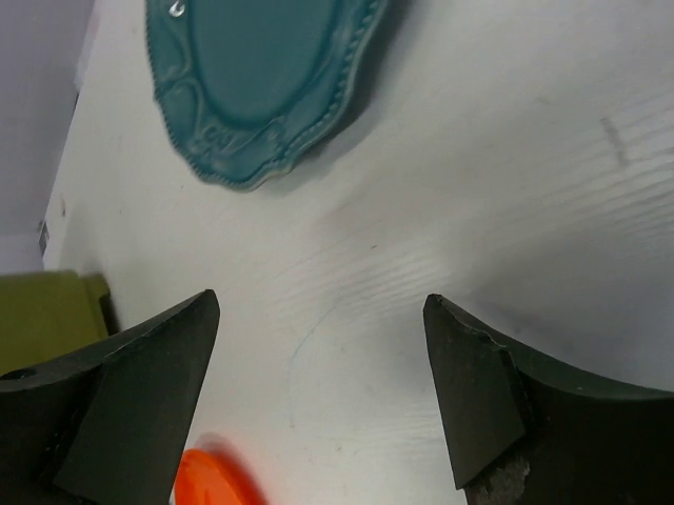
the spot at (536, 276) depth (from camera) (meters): 0.13
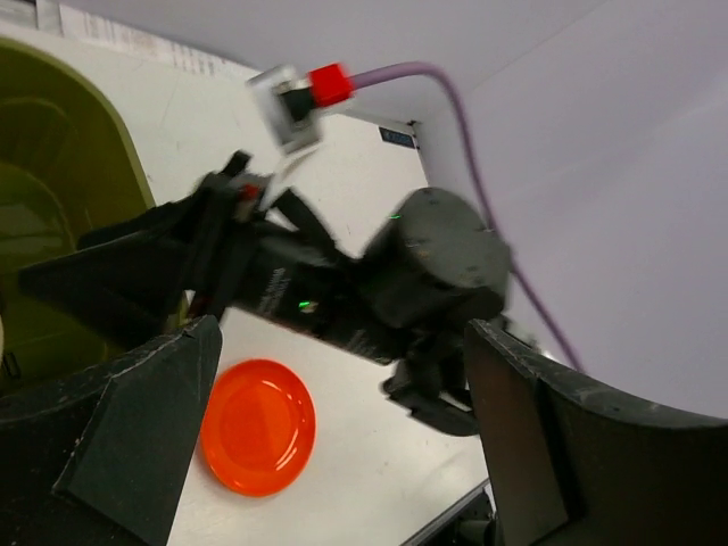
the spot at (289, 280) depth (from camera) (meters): 0.25
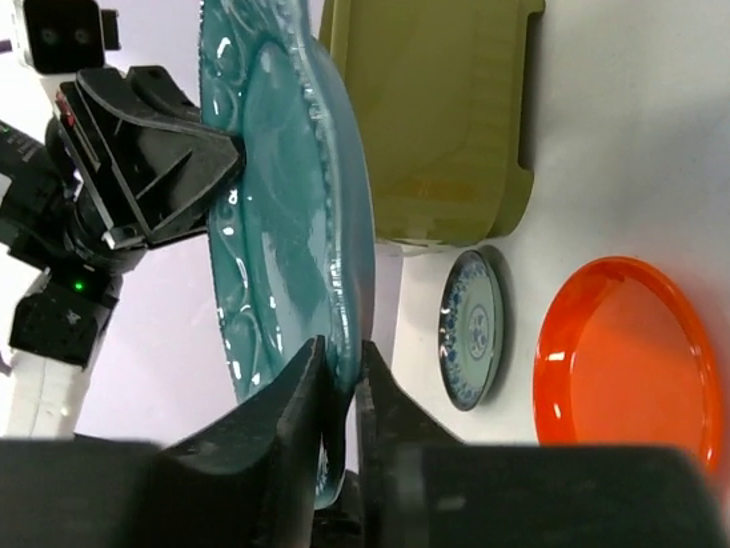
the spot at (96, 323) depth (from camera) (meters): 0.38
